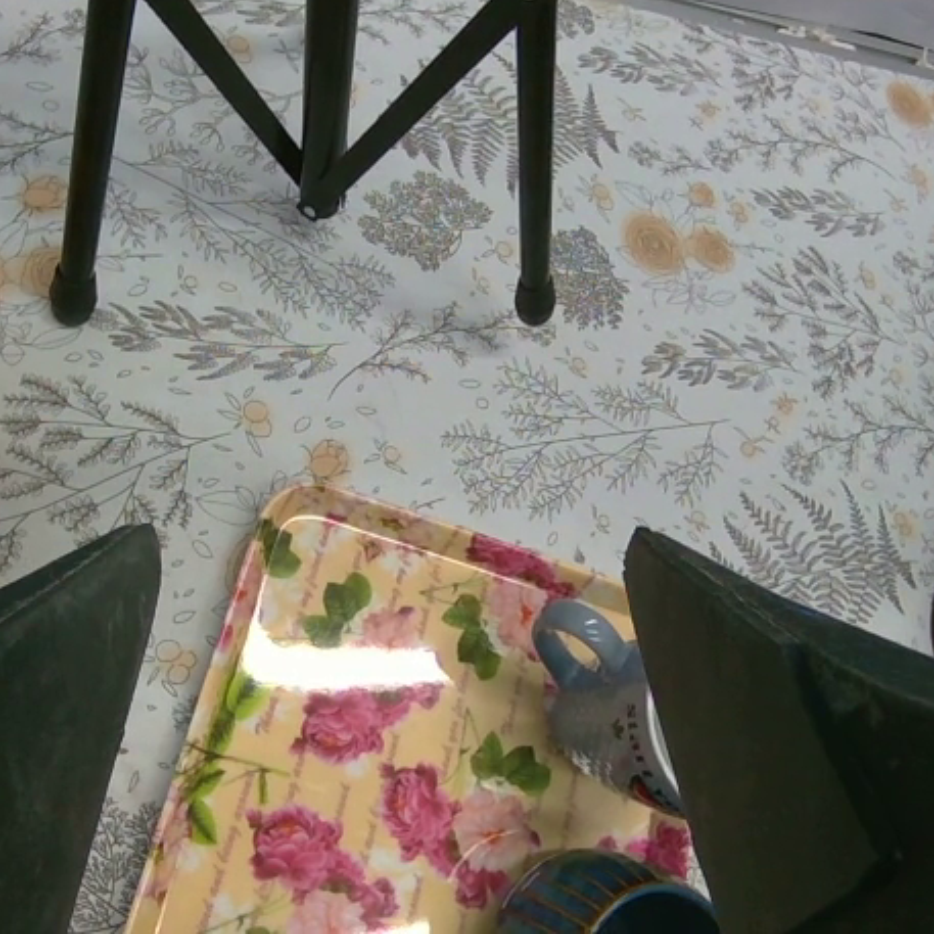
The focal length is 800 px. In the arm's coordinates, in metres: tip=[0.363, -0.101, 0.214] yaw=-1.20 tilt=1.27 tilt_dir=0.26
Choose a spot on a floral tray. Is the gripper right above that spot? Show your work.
Floral tray: pixel (368, 781)
Going straight down, the gripper lands at: (240, 662)
Gap right in the picture ≈ 0.053 m
Gap up in the picture ≈ -0.043 m
Picture right, in the arm's axes = (cos(yaw), sin(yaw)) = (cos(-1.20), sin(-1.20)) = (0.362, -0.932)
Picture up, in the arm's axes = (-sin(yaw), cos(yaw)) = (0.932, 0.362)
Move = gap right × picture right + gap up × picture up = 0.053 × (0.362, -0.932) + (-0.043) × (0.932, 0.362) = (-0.021, -0.065) m
Goal = tip + move = (0.363, -0.101) + (-0.021, -0.065) = (0.342, -0.166) m
Distance to move = √((-0.021)² + (-0.065)²) = 0.068 m
Lined up (within 0.02 m)? 0.068 ≥ 0.02, so no
